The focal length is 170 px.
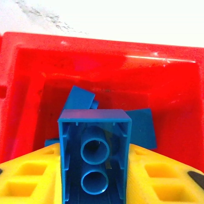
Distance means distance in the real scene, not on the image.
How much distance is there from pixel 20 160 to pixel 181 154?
9.1 cm

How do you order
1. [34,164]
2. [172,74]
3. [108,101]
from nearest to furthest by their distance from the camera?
[34,164]
[172,74]
[108,101]

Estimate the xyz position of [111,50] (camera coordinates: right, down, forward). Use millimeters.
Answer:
(5, -29, 92)

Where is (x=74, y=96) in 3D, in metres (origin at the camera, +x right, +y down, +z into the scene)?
(-0.022, -0.005, 0.130)

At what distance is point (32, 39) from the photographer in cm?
8.8

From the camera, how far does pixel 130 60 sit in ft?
0.318

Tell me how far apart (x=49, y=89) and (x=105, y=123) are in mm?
85

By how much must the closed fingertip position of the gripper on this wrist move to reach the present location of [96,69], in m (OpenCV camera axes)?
(0.000, -0.051, 0.017)

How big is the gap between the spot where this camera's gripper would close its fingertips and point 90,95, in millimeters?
50

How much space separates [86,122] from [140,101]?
0.089m

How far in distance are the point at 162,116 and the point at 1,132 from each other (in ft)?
0.367

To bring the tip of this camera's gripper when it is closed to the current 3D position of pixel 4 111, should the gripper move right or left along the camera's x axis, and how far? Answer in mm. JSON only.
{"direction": "left", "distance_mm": 45}

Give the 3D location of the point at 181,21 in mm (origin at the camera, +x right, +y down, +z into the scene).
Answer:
(88, -89, 188)

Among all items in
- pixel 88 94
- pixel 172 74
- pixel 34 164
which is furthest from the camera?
pixel 88 94

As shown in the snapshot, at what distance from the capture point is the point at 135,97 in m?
0.165

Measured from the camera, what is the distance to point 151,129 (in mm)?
132

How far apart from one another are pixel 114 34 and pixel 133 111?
3.66 inches

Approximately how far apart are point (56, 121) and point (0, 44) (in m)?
0.085

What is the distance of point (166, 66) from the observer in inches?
3.94

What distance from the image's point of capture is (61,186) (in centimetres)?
7.9

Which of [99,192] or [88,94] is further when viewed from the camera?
[88,94]

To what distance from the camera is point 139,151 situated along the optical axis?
0.083 m

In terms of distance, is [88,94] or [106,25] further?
[106,25]

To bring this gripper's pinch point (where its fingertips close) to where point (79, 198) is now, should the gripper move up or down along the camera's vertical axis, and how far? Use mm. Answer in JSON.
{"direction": "down", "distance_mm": 20}

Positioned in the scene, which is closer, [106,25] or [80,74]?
[80,74]

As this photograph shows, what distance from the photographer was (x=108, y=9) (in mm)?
184

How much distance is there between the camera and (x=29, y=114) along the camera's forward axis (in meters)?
0.113
